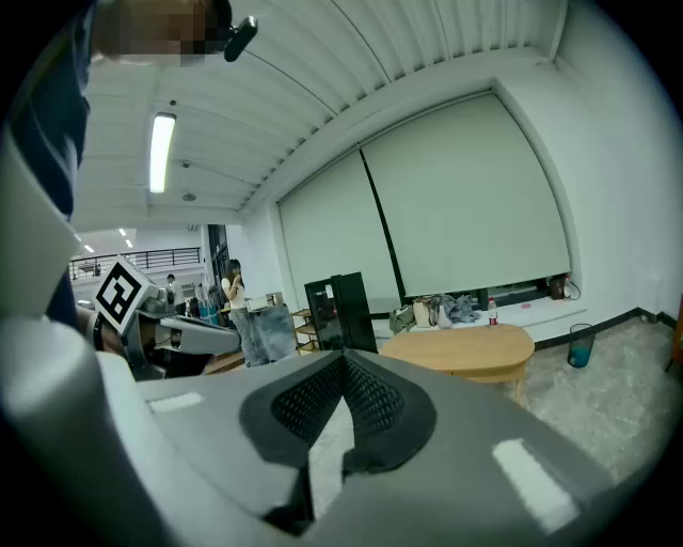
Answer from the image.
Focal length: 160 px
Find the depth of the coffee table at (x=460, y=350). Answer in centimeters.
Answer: 76.7
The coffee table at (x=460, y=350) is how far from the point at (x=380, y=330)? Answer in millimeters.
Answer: 934
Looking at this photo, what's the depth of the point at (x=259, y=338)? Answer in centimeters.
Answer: 207.8
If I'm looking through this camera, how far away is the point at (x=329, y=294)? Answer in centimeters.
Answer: 124.5
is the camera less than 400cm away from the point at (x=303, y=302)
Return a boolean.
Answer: True
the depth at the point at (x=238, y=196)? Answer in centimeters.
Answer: 257.4
